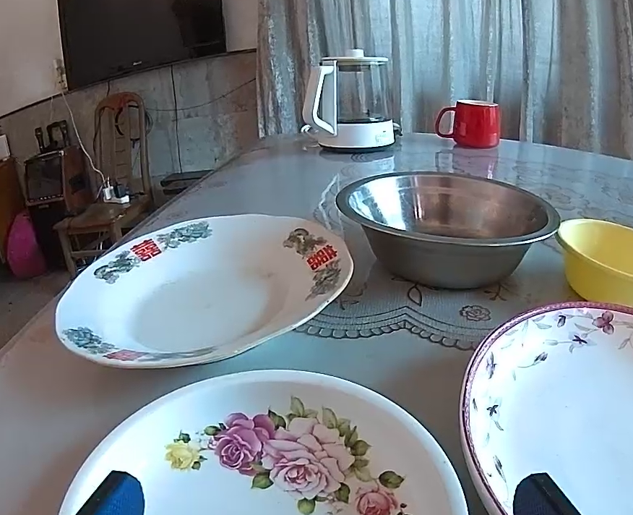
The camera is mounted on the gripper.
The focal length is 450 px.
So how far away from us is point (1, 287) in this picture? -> 232.7 cm
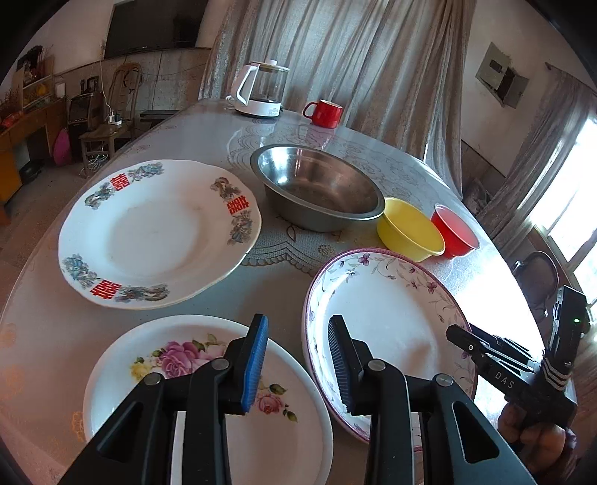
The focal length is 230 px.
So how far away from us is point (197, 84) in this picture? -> 134.2 cm
